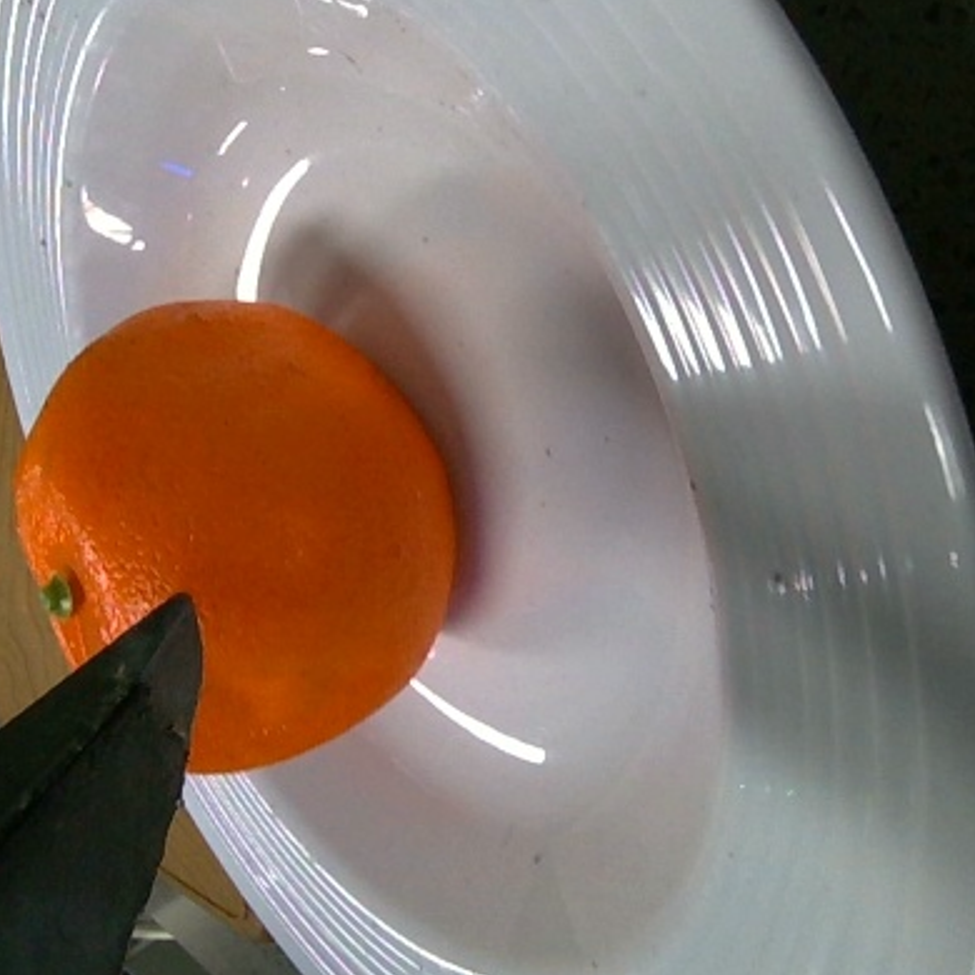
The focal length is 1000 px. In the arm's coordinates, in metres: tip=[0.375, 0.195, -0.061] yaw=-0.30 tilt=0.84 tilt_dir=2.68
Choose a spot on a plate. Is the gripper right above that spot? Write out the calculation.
Plate: pixel (413, 66)
Spot straight below the gripper: (624, 597)
Error right in the picture ≈ -0.053 m
Error up in the picture ≈ 0.049 m
Picture right, in the arm's axes = (cos(yaw), sin(yaw)) = (cos(-0.30), sin(-0.30)) = (0.955, -0.296)
Picture up, in the arm's axes = (-sin(yaw), cos(yaw)) = (0.296, 0.955)
Move = error right × picture right + error up × picture up = -0.053 × (0.955, -0.296) + 0.049 × (0.296, 0.955) = (-0.036, 0.062) m
Target = tip + move = (0.375, 0.195) + (-0.036, 0.062) = (0.339, 0.257) m
Length of the move = √((-0.036)² + 0.062²) = 0.072 m
Lined up (within 0.02 m)? 0.072 ≥ 0.02, so no
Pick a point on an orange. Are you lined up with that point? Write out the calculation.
Orange: pixel (223, 458)
Spot straight below the gripper: (624, 597)
Error right in the picture ≈ -0.061 m
Error up in the picture ≈ -0.003 m
Picture right, in the arm's axes = (cos(yaw), sin(yaw)) = (cos(-0.30), sin(-0.30)) = (0.955, -0.296)
Picture up, in the arm's axes = (-sin(yaw), cos(yaw)) = (0.296, 0.955)
Move = error right × picture right + error up × picture up = -0.061 × (0.955, -0.296) + (-0.003) × (0.296, 0.955) = (-0.059, 0.015) m
Target = tip + move = (0.375, 0.195) + (-0.059, 0.015) = (0.316, 0.210) m
Length of the move = √((-0.059)² + 0.015²) = 0.061 m
Lined up (within 0.02 m)? 0.061 ≥ 0.02, so no
